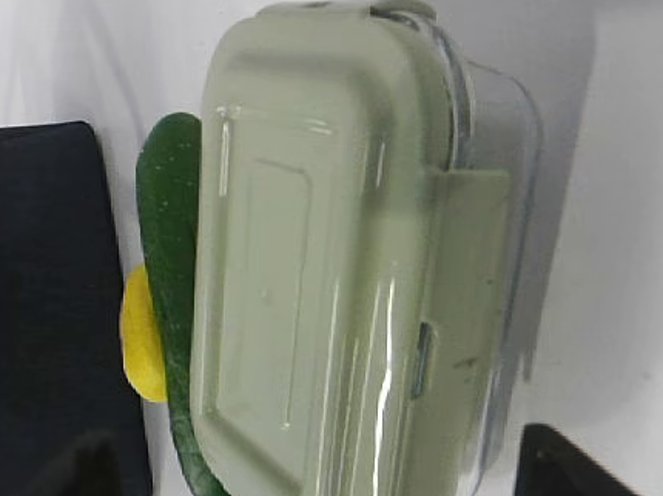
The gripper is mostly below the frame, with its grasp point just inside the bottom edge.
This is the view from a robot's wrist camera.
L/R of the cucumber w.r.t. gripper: left
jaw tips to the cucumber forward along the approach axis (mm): 215
